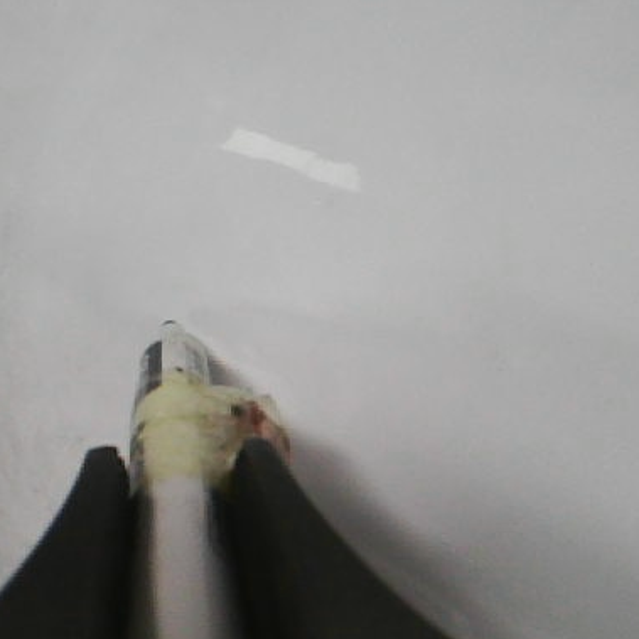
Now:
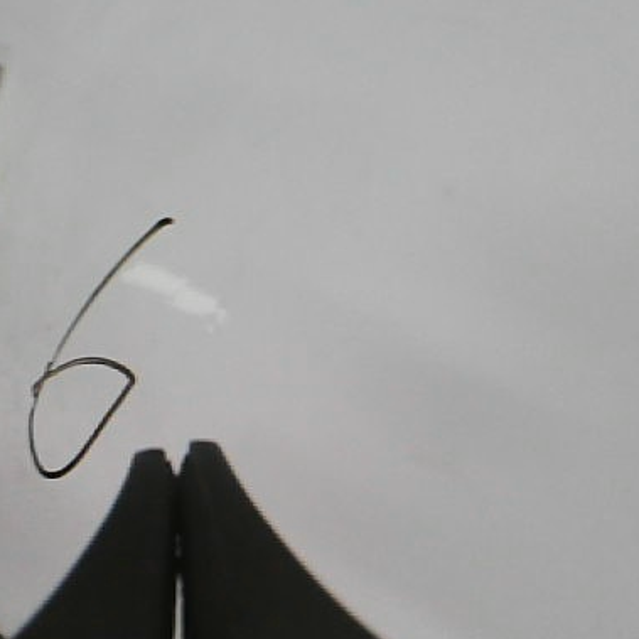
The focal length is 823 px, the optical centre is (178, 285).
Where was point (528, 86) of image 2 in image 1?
out of view
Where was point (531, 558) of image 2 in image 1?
out of view
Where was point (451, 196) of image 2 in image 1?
out of view
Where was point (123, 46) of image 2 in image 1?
[130, 55]
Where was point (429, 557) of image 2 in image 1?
out of view
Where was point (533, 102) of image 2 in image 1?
out of view
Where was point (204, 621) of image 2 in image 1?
on the gripper
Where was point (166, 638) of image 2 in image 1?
on the gripper
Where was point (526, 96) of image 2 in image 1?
out of view
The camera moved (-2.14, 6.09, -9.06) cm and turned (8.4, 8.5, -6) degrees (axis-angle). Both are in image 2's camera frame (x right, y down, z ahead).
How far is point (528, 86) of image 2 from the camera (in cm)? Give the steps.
Same point in image 1: out of view, so can't triangulate
Depth ≈ 23.1 cm
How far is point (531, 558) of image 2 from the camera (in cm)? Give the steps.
Same point in image 1: out of view, so can't triangulate
Depth ≈ 21.5 cm
